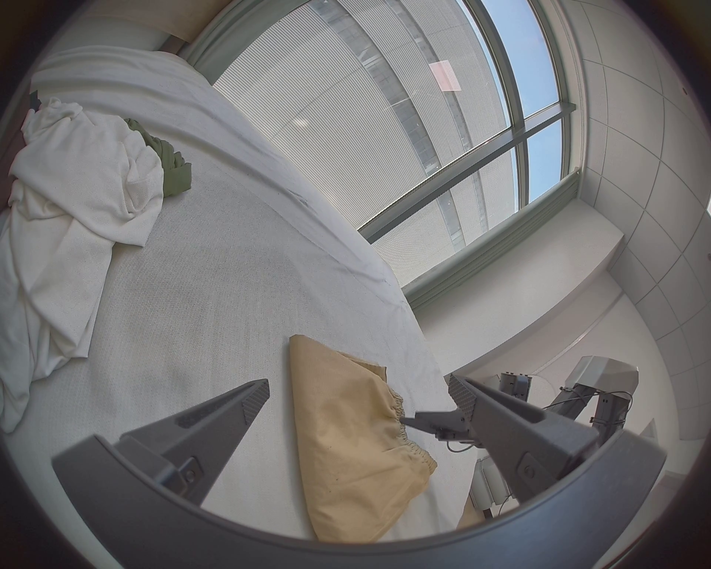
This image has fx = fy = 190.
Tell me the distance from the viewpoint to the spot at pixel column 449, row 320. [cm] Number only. 184.3
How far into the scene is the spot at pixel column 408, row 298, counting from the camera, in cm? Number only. 184.0
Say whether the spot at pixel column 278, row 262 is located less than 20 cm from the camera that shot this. No.
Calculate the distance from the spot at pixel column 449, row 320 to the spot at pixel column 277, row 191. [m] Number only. 1.916
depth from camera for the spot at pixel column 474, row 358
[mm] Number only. 1588
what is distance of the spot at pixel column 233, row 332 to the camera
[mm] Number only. 177
